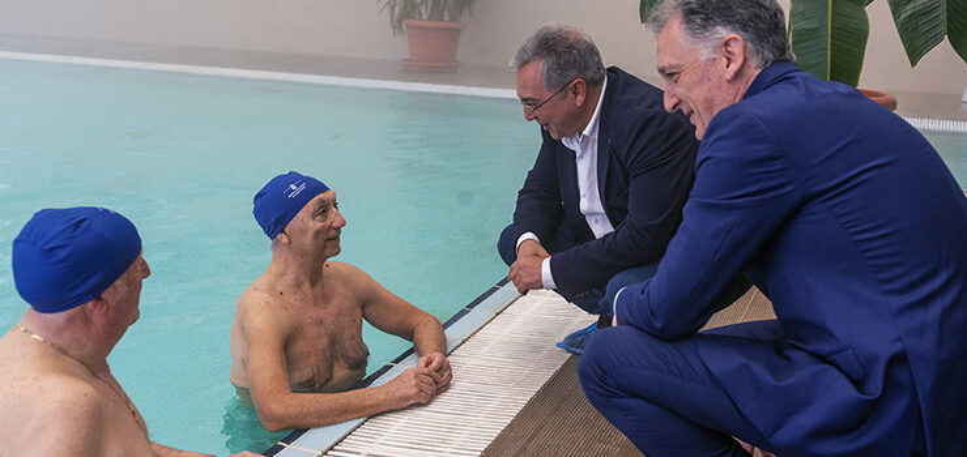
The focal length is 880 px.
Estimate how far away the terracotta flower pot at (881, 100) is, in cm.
518.8
